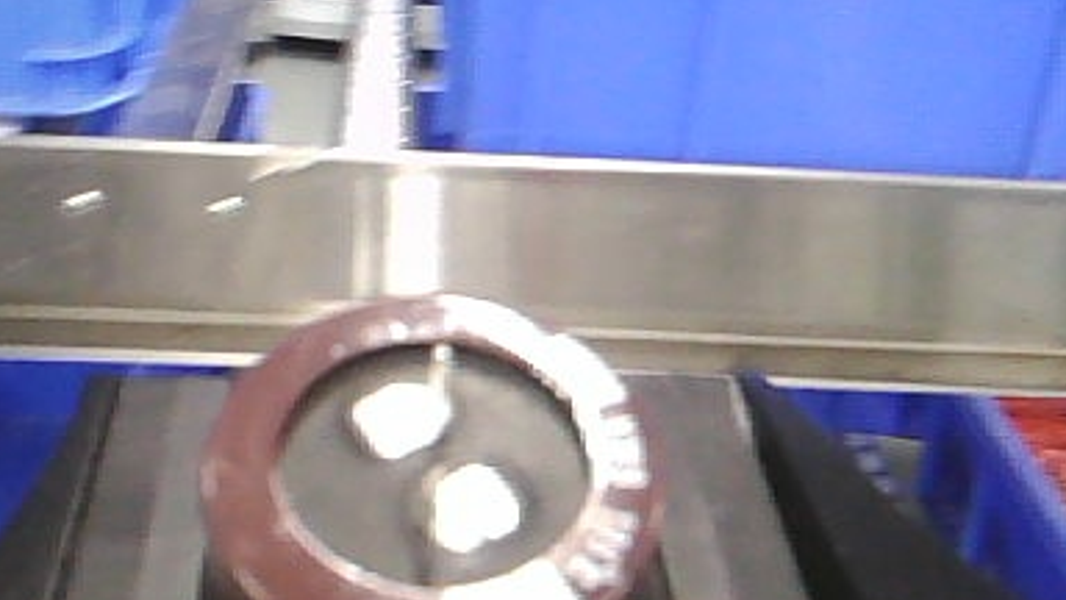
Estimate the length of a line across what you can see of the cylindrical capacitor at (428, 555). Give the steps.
Physical size ≈ 2.6 cm
Edges: (209, 555), (653, 555)
Size in pixels = 653 − 209 = 444 px
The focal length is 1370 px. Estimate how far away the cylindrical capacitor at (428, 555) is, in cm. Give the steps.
Depth = focal length × physical size ÷ size in pixels = 1370 × 2.6 ÷ 444 = 8.0 cm
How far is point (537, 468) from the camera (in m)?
0.088
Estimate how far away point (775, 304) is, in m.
0.564
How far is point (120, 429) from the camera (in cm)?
9.9
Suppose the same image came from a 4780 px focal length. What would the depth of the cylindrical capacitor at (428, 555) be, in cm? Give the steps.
Depth = focal length × physical size ÷ size in pixels = 4780 × 2.6 ÷ 444 = 28.0 cm
